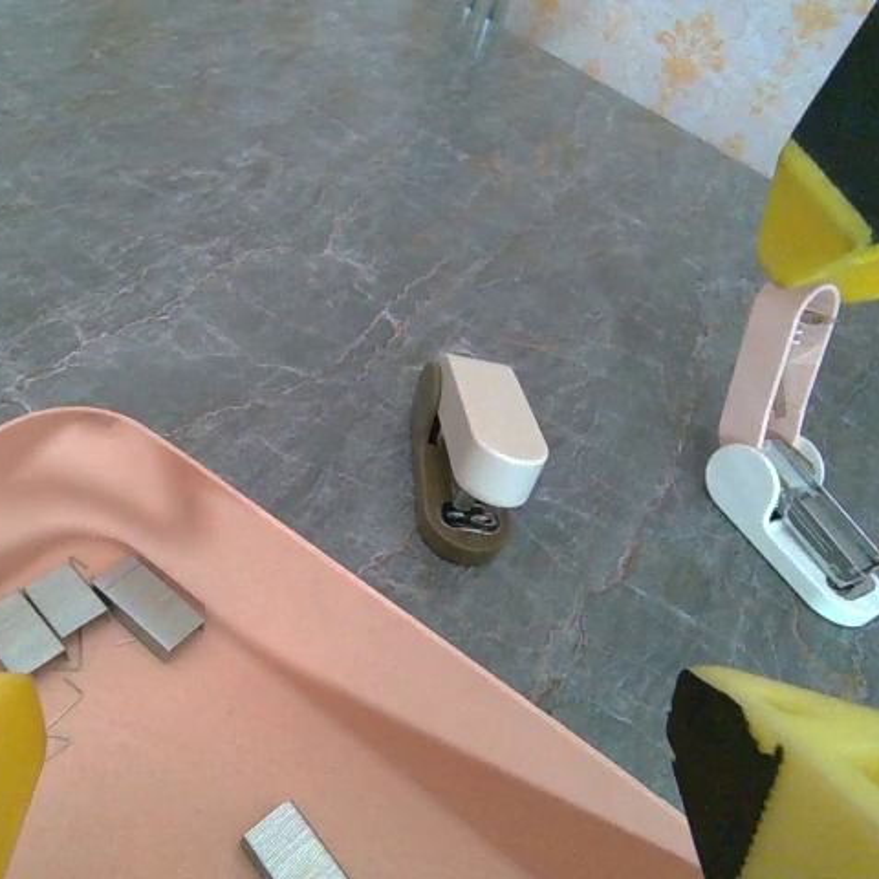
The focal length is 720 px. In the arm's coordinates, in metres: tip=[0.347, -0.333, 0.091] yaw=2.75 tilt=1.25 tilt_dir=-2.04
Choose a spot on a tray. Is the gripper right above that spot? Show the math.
Tray: pixel (372, 678)
Spot straight below the gripper: (273, 861)
Gap right in the picture ≈ 0.017 m
Gap up in the picture ≈ 0.032 m
Picture right, in the arm's axes = (cos(yaw), sin(yaw)) = (cos(2.75), sin(2.75)) = (-0.924, 0.382)
Picture up, in the arm's axes = (-sin(yaw), cos(yaw)) = (-0.382, -0.924)
Move = gap right · picture right + gap up · picture up = 0.017 · (-0.924, 0.382) + 0.032 · (-0.382, -0.924) = (-0.028, -0.023) m
New position = tip + move = (0.347, -0.333) + (-0.028, -0.023) = (0.319, -0.356) m
Length of the move = √((-0.028)² + (-0.023)²) = 0.036 m
Lined up (within 0.02 m)? 0.036 ≥ 0.02, so no
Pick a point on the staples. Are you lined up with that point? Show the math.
Staples: pixel (88, 614)
Spot straight below the gripper: (273, 861)
Gap right in the picture ≈ -0.047 m
Gap up in the picture ≈ 0.049 m
Picture right, in the arm's axes = (cos(yaw), sin(yaw)) = (cos(2.75), sin(2.75)) = (-0.924, 0.382)
Picture up, in the arm's axes = (-sin(yaw), cos(yaw)) = (-0.382, -0.924)
Move = gap right · picture right + gap up · picture up = -0.047 · (-0.924, 0.382) + 0.049 · (-0.382, -0.924) = (0.025, -0.063) m
New position = tip + move = (0.347, -0.333) + (0.025, -0.063) = (0.372, -0.396) m
Length of the move = √(0.025² + (-0.063)²) = 0.068 m
Lined up (within 0.02 m)? 0.068 ≥ 0.02, so no
